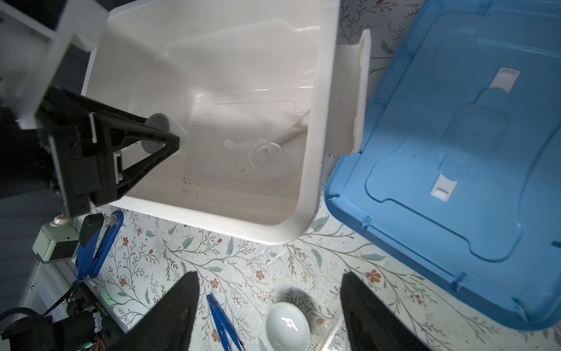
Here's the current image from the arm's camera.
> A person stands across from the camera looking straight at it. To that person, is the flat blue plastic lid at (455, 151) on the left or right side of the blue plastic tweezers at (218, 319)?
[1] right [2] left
[2]
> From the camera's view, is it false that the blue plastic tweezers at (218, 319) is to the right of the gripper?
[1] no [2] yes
[2]
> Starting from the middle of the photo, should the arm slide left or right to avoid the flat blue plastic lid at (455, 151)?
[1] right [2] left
[2]
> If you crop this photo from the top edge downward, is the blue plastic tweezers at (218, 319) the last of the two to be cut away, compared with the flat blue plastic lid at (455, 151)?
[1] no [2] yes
[2]
